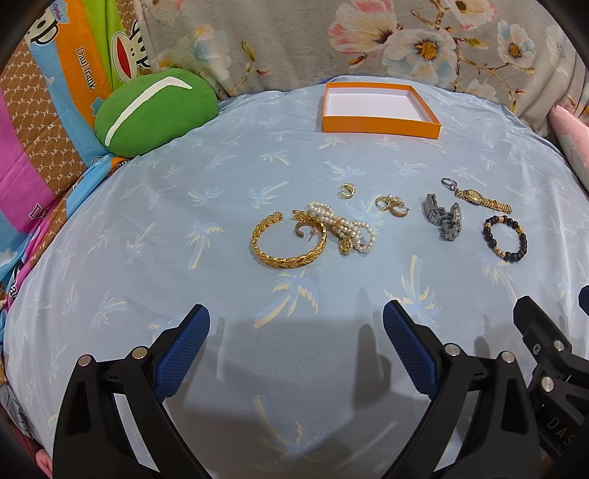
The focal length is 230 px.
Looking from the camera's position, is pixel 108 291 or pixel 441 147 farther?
pixel 441 147

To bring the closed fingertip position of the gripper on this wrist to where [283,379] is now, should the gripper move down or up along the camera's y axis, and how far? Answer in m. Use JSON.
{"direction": "down", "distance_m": 0.044}

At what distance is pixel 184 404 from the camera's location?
0.100 metres

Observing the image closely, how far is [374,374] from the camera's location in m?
0.105

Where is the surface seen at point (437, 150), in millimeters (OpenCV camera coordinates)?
(222, -138, 282)

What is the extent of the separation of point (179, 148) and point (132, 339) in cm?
40.1

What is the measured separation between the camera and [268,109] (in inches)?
17.56

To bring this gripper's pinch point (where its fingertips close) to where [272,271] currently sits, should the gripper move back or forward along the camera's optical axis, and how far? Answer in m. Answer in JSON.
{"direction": "forward", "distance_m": 0.035}

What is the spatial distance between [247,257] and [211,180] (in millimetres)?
155

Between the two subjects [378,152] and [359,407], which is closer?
[359,407]

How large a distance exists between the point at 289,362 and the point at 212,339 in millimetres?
52

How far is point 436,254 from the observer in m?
0.155

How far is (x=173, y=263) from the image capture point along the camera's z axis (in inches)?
7.16

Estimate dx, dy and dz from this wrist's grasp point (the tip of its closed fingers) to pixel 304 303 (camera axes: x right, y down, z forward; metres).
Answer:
(0.007, 0.007, 0.014)

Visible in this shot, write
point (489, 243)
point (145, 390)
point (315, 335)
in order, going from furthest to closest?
1. point (489, 243)
2. point (315, 335)
3. point (145, 390)

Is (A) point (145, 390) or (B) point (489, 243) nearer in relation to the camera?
(A) point (145, 390)

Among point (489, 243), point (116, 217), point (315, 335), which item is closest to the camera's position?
point (315, 335)

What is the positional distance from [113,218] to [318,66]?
0.595m

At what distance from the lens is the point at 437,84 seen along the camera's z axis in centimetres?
43.4

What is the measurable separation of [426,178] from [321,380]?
0.239 m

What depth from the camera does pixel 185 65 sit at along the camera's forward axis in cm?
48.3

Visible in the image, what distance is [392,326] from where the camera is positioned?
0.099m

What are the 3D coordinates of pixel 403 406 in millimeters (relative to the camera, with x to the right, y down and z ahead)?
(60, 91, 88)

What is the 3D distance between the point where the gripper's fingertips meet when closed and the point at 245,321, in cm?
3.8

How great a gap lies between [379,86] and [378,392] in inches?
22.44

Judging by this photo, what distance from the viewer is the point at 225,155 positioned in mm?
332

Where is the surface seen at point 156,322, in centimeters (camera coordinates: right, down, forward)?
(-10.5, 6.4, 14.1)
